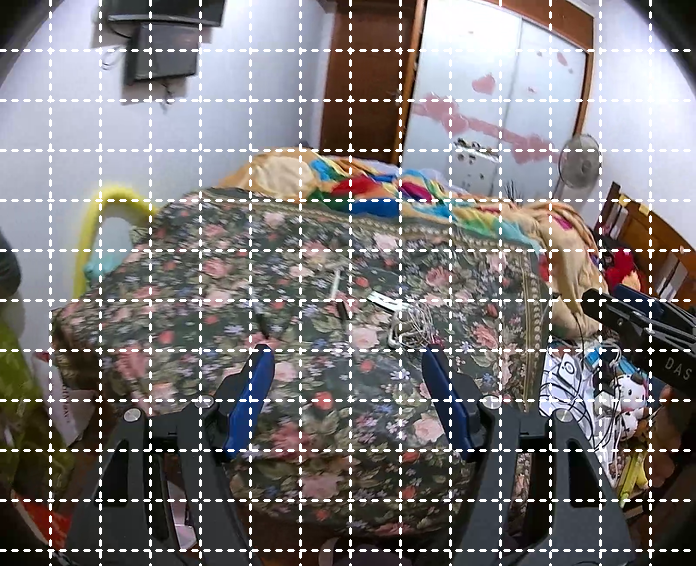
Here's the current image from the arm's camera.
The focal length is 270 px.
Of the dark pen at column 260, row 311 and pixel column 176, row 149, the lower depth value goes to the dark pen at column 260, row 311.
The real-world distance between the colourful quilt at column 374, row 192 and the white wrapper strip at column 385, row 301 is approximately 36.0 cm.
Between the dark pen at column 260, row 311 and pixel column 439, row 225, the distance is 43.2 cm.
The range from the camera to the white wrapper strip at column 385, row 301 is 47.4 cm.
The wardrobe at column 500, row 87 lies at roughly 139.8 cm from the camera.
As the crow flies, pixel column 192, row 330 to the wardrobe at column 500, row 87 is 234.7 cm.
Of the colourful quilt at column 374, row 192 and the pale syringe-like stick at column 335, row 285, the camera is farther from the colourful quilt.
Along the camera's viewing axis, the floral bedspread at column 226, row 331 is 38.8 cm out.
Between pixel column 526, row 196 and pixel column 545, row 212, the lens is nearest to pixel column 545, row 212.
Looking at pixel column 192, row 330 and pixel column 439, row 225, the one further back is pixel column 439, row 225.
